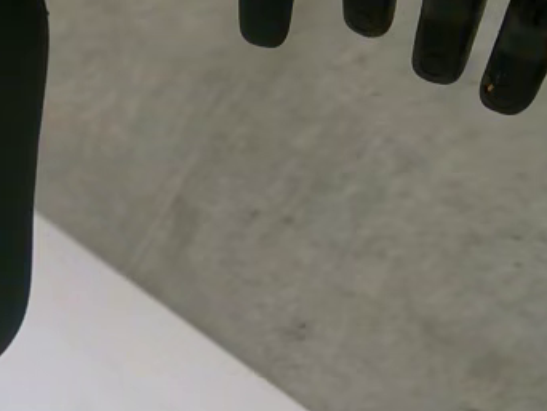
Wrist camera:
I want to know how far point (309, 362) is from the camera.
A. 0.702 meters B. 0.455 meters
A
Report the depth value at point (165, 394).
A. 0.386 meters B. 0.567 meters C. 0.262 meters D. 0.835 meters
B
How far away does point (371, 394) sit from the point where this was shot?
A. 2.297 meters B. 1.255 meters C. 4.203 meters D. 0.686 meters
D
